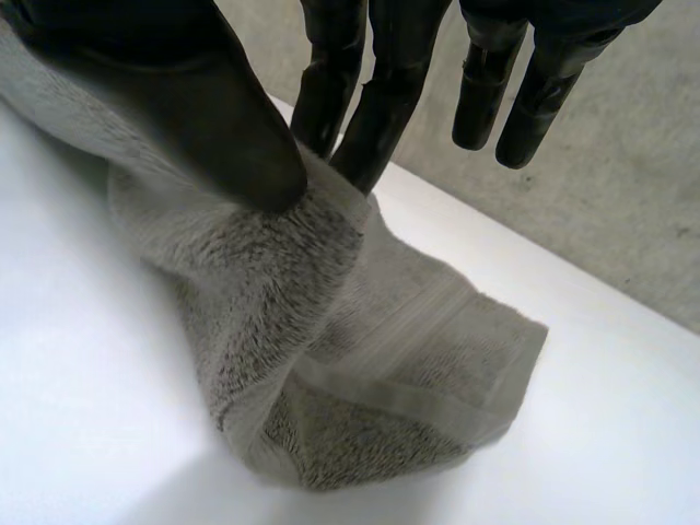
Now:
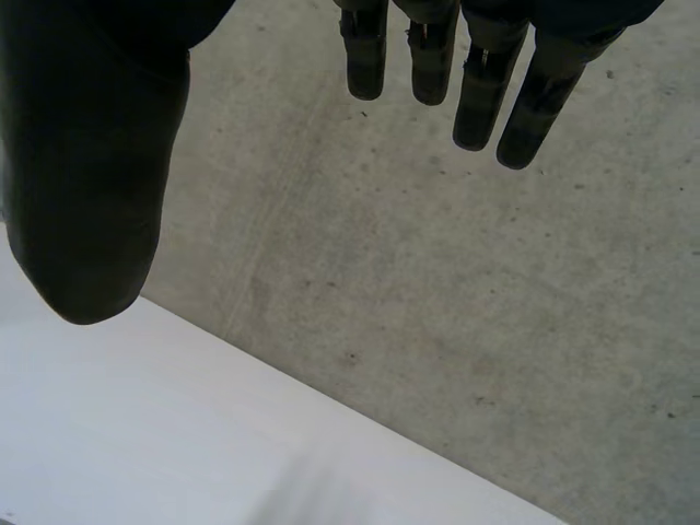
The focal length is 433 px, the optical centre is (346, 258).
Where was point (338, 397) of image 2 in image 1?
[507, 223]
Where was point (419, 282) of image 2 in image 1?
[623, 89]
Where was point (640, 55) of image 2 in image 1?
out of view
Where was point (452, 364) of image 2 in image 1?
[652, 188]
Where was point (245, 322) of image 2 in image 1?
[417, 144]
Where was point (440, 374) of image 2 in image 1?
[634, 200]
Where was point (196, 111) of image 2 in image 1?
out of view
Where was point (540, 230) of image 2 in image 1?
out of view
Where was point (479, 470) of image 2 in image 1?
[667, 312]
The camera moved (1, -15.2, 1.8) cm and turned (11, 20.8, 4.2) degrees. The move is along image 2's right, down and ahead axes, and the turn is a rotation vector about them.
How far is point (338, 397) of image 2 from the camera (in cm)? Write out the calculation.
In image 1: (507, 223)
Lens distortion: small
With the camera's turn undone = (507, 223) rotated by (-11, -20.8, -4.2) degrees = (343, 301)
Disparity in y = 301 − 397 = -96 px
Pixels from centre = 301 − 258 = 43 px
Depth = (focal length × move down − pixels from centre × move ahead) / disparity = (433 × (-15.2) − 43 × 1.8) / (-96) = (-6581.6 − 77.4) / (-96) = -6659 / (-96) = 69.4 cm
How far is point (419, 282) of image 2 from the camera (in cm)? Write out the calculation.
In image 1: (623, 89)
Lens distortion: small
With the camera's turn undone = (623, 89) rotated by (-11, -20.8, -4.2) degrees = (421, 184)
Disparity in y = 184 − 282 = -98 px
Pixels from centre = 184 − 258 = -74 px
Depth = (focal length × move down − pixels from centre × move ahead) / disparity = (433 × (-15.2) − (-74) × 1.8) / (-98) = (-6581.6 − (-133.2)) / (-98) = -6448.4 / (-98) = 65.8 cm
